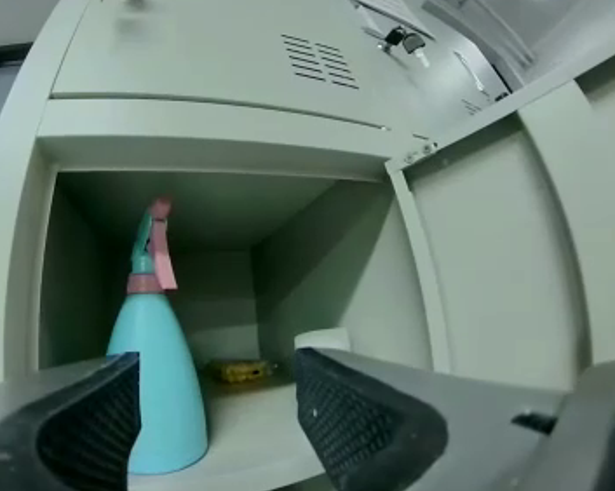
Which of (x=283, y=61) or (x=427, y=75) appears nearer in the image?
(x=283, y=61)

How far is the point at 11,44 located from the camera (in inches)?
20.13

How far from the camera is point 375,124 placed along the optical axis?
0.22 metres

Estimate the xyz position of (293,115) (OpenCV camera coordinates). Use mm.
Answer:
(-6, -90, 174)

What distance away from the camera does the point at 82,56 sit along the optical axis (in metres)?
0.11

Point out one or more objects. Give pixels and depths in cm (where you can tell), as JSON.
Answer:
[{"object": "teal spray bottle", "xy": [157, 383], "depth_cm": 15.4}, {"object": "white container", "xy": [323, 342]}]

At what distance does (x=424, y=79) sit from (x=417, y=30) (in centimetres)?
18.8

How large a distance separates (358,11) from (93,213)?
45.4cm

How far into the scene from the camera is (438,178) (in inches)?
7.97

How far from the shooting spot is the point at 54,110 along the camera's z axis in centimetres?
9.1

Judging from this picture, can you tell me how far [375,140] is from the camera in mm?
210

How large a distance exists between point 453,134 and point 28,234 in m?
0.27

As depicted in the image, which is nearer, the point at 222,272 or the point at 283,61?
the point at 283,61

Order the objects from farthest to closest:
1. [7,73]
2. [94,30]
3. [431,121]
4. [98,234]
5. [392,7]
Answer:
[7,73], [392,7], [98,234], [431,121], [94,30]

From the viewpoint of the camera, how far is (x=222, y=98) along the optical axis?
5.88 inches

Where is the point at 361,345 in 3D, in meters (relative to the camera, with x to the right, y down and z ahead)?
(0.057, 0.100, 0.270)

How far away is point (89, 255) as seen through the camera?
0.883ft

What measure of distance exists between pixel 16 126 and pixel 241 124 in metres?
0.14
